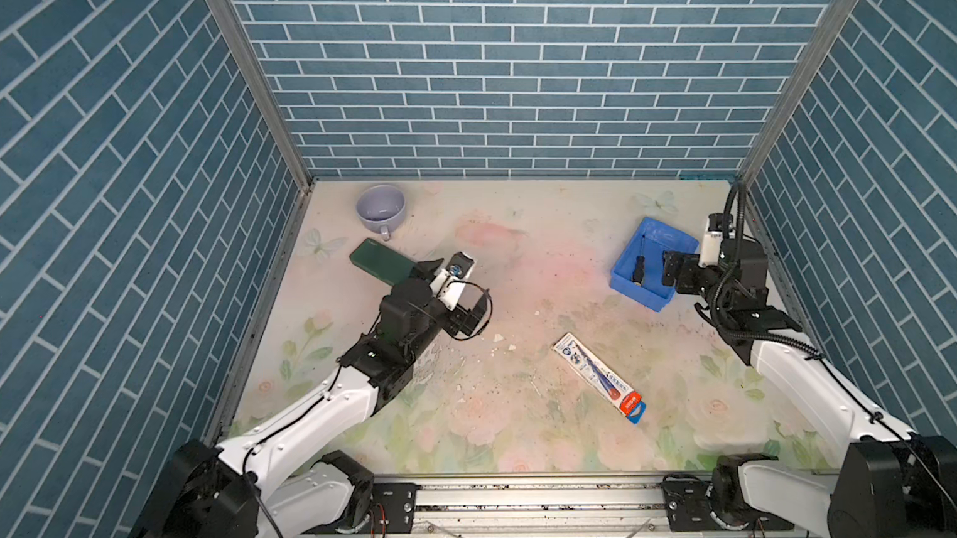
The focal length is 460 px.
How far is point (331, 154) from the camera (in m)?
1.211
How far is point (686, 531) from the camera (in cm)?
74.1
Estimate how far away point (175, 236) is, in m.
0.785
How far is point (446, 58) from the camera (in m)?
0.990
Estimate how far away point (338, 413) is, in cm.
53.2
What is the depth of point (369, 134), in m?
1.155
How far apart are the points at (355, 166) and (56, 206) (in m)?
0.698
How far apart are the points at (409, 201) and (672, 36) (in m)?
0.719
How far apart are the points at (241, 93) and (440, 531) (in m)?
0.934
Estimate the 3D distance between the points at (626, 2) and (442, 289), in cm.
66.0
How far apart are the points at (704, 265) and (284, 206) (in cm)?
99.7
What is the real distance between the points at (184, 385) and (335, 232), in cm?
42.7
